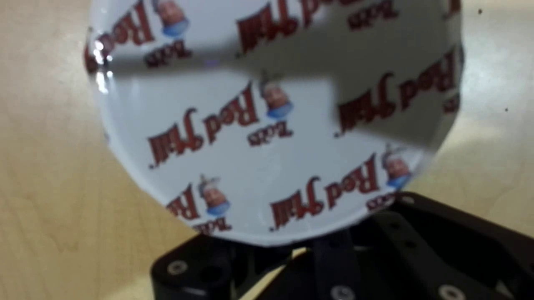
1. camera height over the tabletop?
6.4 inches.
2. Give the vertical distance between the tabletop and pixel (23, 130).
0.0 inches.
